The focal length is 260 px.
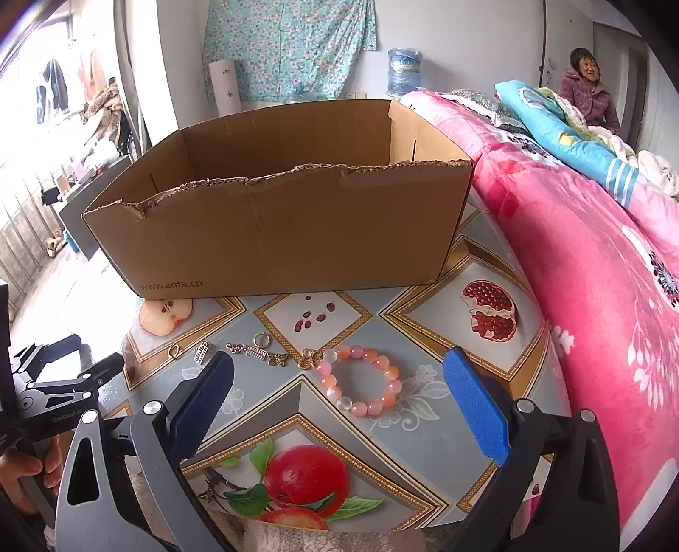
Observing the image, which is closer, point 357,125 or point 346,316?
point 346,316

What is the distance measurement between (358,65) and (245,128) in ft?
6.305

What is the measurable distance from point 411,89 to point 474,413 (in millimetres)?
2058

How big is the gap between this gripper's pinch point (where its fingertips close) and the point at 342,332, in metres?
0.061

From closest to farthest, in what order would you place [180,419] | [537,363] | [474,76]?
[180,419] < [537,363] < [474,76]

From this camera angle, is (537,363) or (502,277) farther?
(502,277)

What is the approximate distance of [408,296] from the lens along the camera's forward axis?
20.9 centimetres

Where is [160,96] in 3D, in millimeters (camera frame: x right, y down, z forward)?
(-1152, -1202, 1085)

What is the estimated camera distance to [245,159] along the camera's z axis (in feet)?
1.022

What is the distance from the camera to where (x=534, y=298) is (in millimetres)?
207

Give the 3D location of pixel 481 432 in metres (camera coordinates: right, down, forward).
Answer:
(0.048, 0.050, 0.066)

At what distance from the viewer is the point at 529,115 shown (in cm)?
44.2

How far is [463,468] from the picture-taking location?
0.116 metres

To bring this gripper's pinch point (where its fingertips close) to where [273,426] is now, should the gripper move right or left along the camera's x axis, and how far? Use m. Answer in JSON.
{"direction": "left", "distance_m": 0.042}

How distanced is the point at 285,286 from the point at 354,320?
0.200 ft

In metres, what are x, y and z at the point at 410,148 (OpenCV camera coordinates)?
(0.076, -0.135, 0.237)

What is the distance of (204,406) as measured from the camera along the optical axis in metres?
0.077

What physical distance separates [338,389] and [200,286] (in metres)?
0.142

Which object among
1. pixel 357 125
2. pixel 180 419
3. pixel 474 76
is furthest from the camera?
pixel 474 76

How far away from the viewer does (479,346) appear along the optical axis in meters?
0.171

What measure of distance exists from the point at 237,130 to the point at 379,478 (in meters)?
0.382

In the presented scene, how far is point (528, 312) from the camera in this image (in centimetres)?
18.5

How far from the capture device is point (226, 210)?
147 mm

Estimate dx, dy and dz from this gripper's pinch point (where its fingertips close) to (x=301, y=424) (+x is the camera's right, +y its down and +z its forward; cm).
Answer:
(-2.3, 5.4, 1.6)

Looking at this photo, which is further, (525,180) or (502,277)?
(525,180)

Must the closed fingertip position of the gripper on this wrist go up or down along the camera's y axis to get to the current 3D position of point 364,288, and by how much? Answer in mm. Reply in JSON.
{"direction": "up", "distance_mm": 30}

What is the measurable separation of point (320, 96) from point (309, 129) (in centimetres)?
185.4
